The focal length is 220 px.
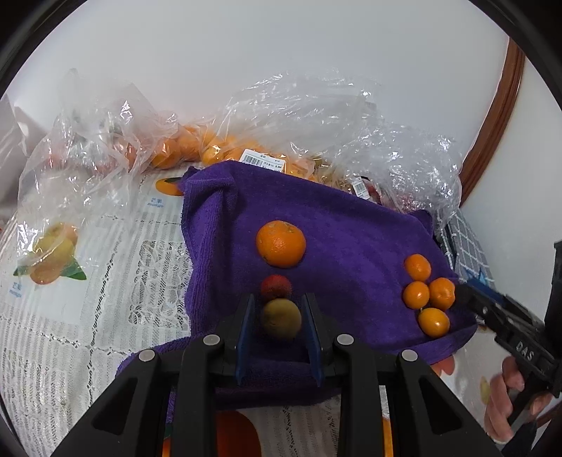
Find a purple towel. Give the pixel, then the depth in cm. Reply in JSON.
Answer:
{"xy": [351, 225], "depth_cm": 27.8}

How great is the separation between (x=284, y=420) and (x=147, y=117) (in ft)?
1.009

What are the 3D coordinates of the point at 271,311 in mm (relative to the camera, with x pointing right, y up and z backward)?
(-4, -39, -120)

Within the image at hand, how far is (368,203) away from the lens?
28.0 centimetres

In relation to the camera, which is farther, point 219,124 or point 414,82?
point 414,82

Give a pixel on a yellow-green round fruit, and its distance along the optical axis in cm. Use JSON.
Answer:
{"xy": [281, 318], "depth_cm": 11.9}

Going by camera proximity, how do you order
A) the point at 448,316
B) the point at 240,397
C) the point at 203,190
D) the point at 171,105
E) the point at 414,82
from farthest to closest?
the point at 414,82, the point at 171,105, the point at 448,316, the point at 203,190, the point at 240,397

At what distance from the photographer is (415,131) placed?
0.843 feet

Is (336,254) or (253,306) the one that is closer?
(253,306)

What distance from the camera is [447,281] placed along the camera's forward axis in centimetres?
20.6

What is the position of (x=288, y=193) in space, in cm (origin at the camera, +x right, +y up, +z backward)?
(1.2, 5.8, -24.6)

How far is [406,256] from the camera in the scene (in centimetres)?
27.1

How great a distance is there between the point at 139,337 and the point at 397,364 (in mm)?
140

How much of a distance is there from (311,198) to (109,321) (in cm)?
24.0

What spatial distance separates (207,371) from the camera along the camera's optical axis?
0.062 m

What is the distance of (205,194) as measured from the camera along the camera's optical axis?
0.546 feet

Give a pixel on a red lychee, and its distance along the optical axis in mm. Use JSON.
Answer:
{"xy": [276, 286], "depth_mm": 146}

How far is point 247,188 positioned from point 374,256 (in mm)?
171

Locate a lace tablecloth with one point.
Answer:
(105, 281)

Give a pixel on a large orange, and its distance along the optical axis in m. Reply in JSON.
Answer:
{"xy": [281, 243], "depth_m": 0.168}

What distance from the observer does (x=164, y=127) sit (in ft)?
0.683

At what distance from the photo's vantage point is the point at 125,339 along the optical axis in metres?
0.101
